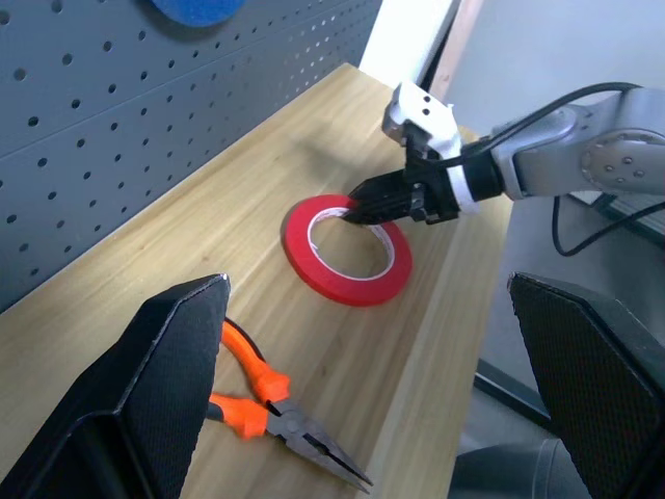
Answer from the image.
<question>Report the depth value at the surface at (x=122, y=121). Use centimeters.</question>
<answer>26.2</answer>
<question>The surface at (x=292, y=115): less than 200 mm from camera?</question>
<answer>no</answer>
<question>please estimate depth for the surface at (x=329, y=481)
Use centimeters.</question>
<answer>24.1</answer>
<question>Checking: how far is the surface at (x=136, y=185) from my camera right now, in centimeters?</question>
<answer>30.5</answer>
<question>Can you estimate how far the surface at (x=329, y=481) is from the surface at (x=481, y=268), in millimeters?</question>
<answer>245</answer>
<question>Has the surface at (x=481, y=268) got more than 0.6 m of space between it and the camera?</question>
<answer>no</answer>
